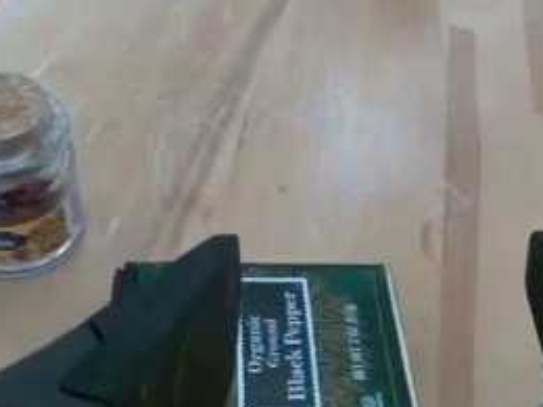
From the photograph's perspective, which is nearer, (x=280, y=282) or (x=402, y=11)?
(x=280, y=282)

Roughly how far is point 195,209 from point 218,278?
0.538 feet

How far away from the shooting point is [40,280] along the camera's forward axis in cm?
22.9

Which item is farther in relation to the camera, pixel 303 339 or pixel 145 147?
pixel 145 147

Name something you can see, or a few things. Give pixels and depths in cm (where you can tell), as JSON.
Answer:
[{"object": "flat green pepper tin", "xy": [305, 378], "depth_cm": 18.1}, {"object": "small glass jar", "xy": [7, 174]}]

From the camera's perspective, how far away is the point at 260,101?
0.975ft

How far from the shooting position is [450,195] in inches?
10.81

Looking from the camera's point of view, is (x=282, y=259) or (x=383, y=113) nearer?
(x=282, y=259)

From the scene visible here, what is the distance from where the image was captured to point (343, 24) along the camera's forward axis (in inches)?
13.49

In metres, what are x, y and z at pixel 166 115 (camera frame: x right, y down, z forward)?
(-0.043, -0.037, 0.285)

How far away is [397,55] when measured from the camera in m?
0.331

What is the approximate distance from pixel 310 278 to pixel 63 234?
0.274ft

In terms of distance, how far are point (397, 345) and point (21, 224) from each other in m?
0.117

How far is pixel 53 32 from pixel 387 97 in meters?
0.155

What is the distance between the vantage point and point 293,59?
31.9 cm

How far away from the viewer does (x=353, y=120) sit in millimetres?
297

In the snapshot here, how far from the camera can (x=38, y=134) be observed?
0.643 feet

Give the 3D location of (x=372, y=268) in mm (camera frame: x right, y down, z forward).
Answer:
(31, 19, 207)
